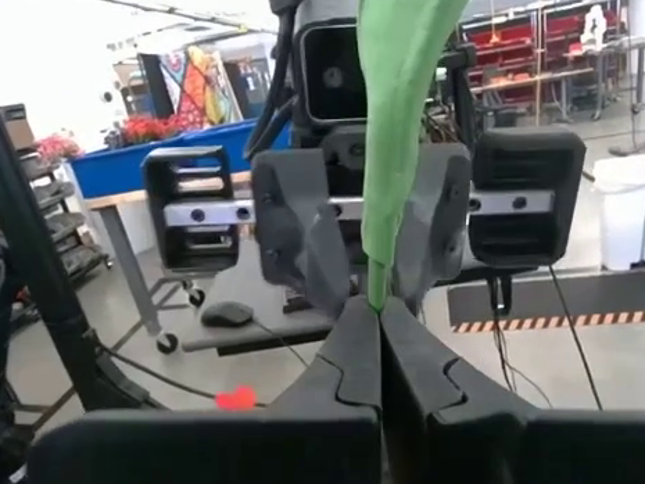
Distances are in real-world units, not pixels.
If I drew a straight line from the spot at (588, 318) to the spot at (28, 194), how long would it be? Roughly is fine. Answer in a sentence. The actual distance between the spot at (588, 318) and the spot at (28, 194) is close to 2.41 metres.
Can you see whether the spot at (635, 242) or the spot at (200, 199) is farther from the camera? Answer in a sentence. Of the spot at (635, 242) and the spot at (200, 199), the one sitting further away is the spot at (635, 242).
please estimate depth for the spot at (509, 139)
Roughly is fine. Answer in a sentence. The range from the camera to the spot at (509, 139) is 0.18 metres.
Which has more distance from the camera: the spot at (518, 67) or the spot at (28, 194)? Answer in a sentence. From the camera's viewpoint, the farther of the spot at (28, 194) and the spot at (518, 67) is the spot at (518, 67).
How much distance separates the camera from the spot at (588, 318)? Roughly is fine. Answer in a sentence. The distance between the lens and the spot at (588, 318) is 2.19 metres.
